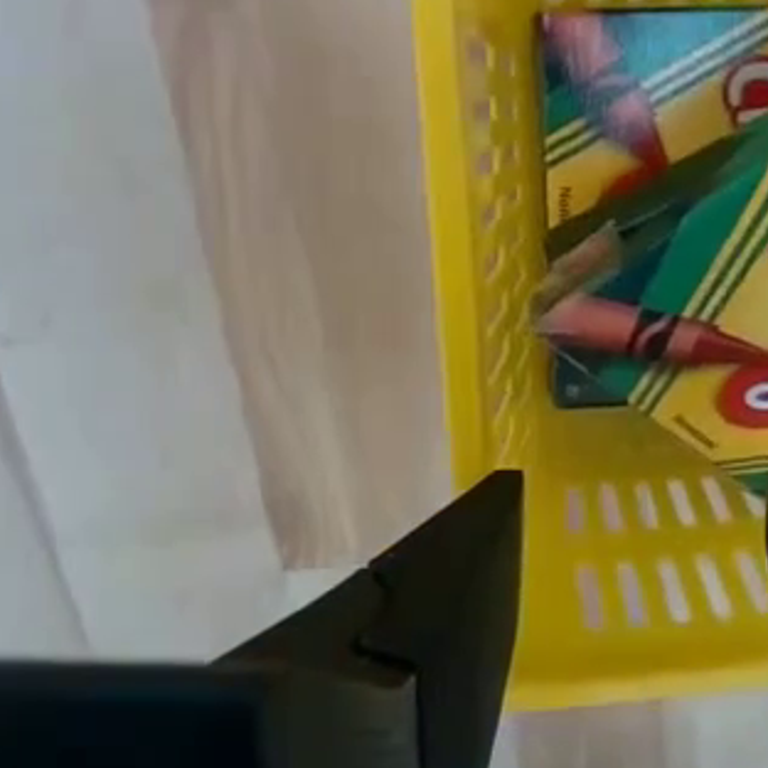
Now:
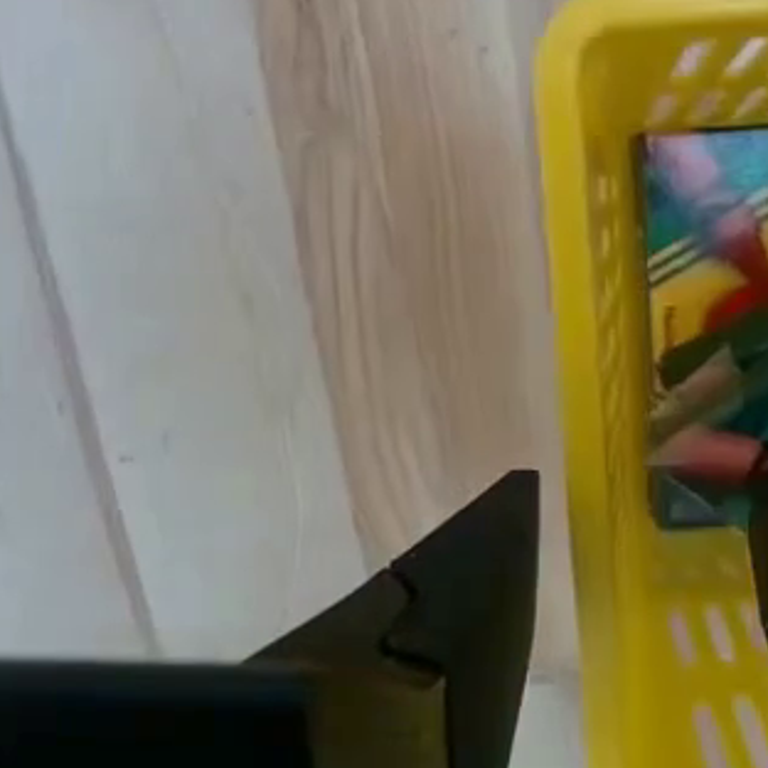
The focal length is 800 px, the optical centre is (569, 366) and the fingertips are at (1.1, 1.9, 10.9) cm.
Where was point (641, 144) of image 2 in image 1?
[538, 24]
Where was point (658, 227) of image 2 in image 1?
[554, 109]
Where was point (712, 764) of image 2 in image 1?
[589, 614]
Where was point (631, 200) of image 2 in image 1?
[528, 81]
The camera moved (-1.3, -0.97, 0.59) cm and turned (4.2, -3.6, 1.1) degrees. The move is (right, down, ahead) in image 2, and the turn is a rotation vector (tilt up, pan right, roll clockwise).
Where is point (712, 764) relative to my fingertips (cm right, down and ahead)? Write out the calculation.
Match in image 1: (589, 614)
Lens distortion: small
With the camera's turn undone = (589, 614) rotated by (-4.2, 3.6, -1.1) degrees = (646, 680)
Shift in y = 680 − 764 = -84 px
Pixels from centre = 680 − 366 = 314 px
Depth = (focal length × move down − pixels from centre × move ahead) / shift = (800 × (-0.97) − 314 × 0.59) / (-84) = (-776 − 185.26) / (-84) = -961.26 / (-84) = 11.4 cm
Right of the camera = (x − centre x) × depth / focal length = (712 − 569) × 11.4 / 800 = 2.0 cm
Down from the camera = (y − centre y) × depth / focal length = (764 − 366) × 11.4 / 800 = 5.7 cm
Offset = (right, down, depth) − fingertips = (2.0, 5.7, 11.4) − (1.1, 1.9, 10.9) = (0.9, 3.8, 0.5) cm
Between the fingers? no
